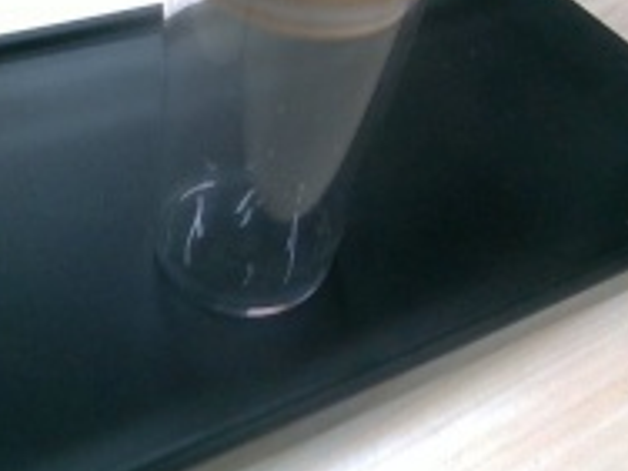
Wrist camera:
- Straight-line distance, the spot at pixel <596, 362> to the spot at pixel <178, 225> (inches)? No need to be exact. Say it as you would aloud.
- six inches
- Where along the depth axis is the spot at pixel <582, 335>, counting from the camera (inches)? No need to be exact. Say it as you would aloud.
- eleven inches
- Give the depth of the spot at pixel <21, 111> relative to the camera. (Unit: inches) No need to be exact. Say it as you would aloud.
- eleven inches
